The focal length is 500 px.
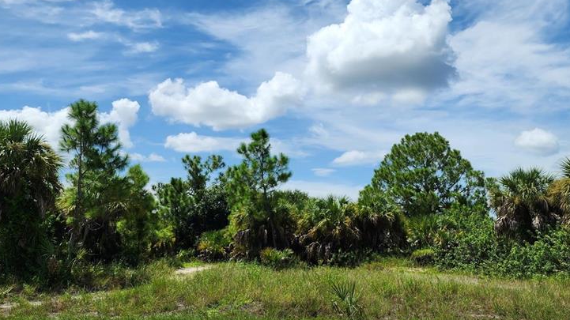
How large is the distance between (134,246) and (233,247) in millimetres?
5374

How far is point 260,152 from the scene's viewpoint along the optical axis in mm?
27620

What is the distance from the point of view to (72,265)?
1822 centimetres

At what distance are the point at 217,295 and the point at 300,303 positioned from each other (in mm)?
2593

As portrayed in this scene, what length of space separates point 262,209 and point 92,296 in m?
12.8

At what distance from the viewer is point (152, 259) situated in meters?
26.3

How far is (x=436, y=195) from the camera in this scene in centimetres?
3907

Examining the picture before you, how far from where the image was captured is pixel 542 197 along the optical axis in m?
21.7

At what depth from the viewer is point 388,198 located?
3806 centimetres

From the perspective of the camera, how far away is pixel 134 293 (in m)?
14.1

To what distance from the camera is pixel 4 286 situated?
660 inches

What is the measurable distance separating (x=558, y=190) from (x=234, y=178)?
52.8 feet

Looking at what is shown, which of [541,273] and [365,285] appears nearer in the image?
[365,285]

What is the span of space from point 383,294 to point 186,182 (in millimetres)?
32359

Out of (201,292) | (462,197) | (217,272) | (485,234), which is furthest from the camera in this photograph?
(462,197)

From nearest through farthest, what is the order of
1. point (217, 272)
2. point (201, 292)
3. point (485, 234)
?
1. point (201, 292)
2. point (217, 272)
3. point (485, 234)

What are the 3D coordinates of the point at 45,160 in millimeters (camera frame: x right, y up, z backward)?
(-8766, -12, -18859)

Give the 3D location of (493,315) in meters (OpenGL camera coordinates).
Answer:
(4.81, -3.59, -11.30)

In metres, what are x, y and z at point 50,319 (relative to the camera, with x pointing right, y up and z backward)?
(-5.16, -3.53, -11.27)

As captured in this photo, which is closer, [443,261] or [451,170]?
[443,261]

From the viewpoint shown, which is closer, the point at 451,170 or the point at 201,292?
the point at 201,292

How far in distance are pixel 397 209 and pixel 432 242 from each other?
307cm

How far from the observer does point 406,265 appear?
24.2 m
